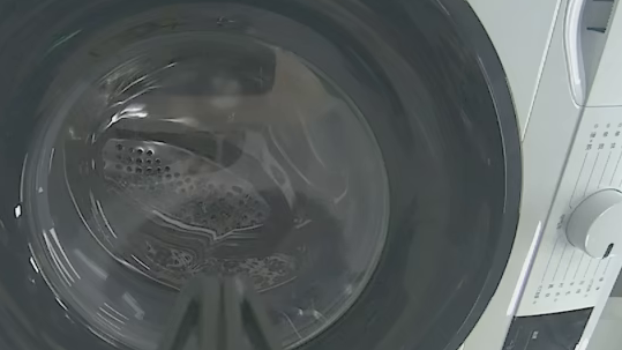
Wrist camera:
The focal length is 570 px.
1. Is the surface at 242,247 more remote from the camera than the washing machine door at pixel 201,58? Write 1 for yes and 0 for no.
1
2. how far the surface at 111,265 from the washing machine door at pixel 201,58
Around 8.1 inches.
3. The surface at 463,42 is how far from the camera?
Around 14.5 inches.
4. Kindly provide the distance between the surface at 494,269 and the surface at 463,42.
Around 7.1 inches.
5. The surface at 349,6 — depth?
Around 14.4 inches.
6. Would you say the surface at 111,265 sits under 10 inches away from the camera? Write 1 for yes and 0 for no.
0
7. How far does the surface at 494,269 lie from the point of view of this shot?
Around 17.7 inches.
